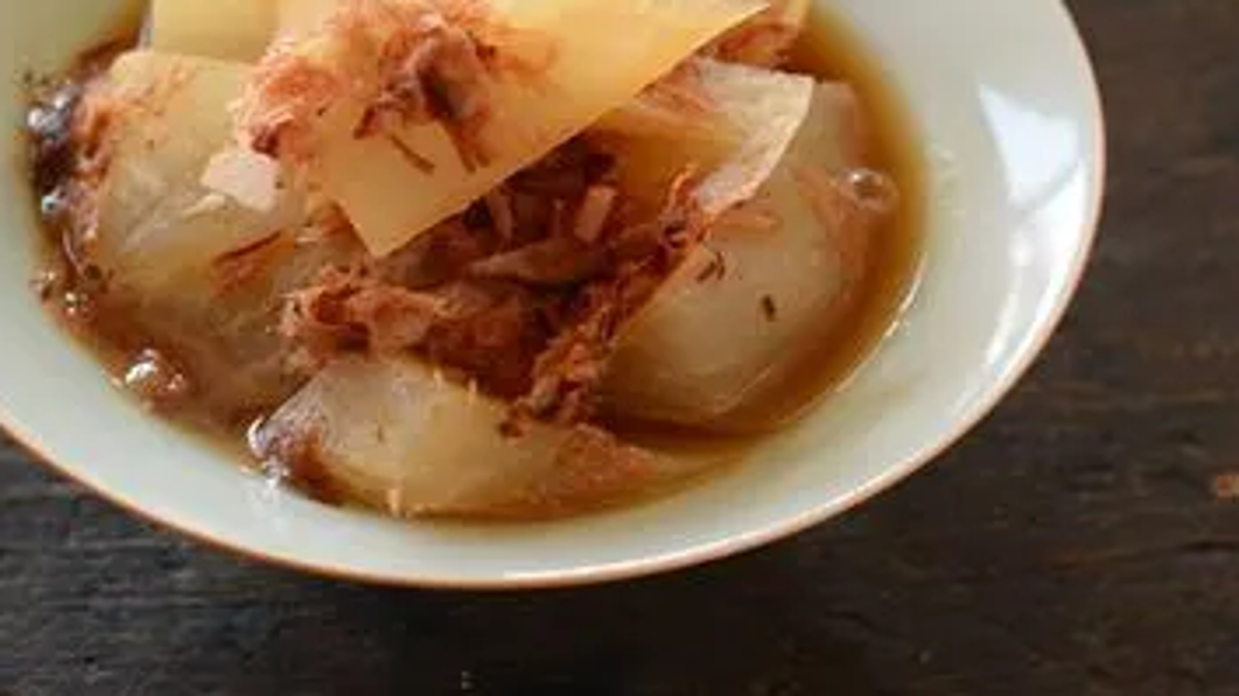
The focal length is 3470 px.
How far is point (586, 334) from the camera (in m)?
0.441
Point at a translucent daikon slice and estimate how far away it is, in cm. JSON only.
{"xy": [446, 449], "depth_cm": 43.0}
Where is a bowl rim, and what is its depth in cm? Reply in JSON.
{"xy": [526, 575], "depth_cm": 41.1}
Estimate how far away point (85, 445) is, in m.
0.424
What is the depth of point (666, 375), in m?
0.448
